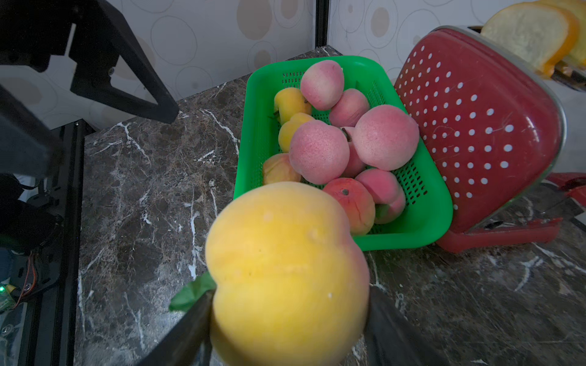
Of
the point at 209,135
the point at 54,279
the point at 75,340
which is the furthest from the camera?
the point at 209,135

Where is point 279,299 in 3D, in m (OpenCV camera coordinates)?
(-0.004, 0.038, 0.071)

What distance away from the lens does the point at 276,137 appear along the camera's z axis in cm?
44.5

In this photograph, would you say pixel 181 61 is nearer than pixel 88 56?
No

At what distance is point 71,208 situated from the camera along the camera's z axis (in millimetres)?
383

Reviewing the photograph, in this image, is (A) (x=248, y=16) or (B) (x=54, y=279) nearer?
(B) (x=54, y=279)

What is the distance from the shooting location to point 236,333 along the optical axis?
0.241ft

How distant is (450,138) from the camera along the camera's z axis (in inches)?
9.87

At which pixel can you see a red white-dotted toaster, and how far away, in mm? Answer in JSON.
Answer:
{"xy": [475, 127], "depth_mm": 222}

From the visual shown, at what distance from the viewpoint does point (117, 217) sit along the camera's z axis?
14.59 inches

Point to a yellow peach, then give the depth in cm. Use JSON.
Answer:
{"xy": [285, 269], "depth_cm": 7.4}

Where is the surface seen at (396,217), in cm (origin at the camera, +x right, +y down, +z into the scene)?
(14.5, 4.6, 28.5)

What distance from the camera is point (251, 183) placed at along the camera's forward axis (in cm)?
28.8

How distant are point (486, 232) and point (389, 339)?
0.936ft

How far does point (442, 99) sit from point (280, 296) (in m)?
0.301

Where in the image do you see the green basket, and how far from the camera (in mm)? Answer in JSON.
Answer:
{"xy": [439, 206], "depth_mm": 242}

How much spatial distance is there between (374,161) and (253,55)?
554 millimetres

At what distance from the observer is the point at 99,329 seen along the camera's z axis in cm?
28.1

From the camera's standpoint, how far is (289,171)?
1.020ft

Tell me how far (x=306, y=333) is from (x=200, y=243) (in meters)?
0.311
